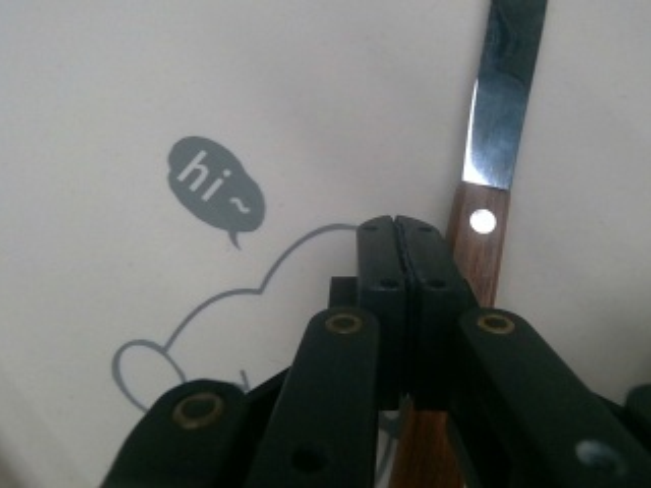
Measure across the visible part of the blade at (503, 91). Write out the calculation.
Real size ≈ 1.5 cm
Endpoints: (474, 85), (528, 96)
Apparent size = √((528 - 474)² + (96 - 85)²) = 55 px
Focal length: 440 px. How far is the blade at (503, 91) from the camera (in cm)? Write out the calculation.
Distance = focal length × real size / apparent size = 440 × 1.5 / 55 = 12.0 cm
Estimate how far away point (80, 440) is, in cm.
10.5
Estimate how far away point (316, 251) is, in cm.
11.2
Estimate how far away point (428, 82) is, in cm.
12.0
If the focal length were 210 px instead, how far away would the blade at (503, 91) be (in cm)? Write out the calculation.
Distance = focal length × real size / apparent size = 210 × 1.5 / 55 = 5.7 cm
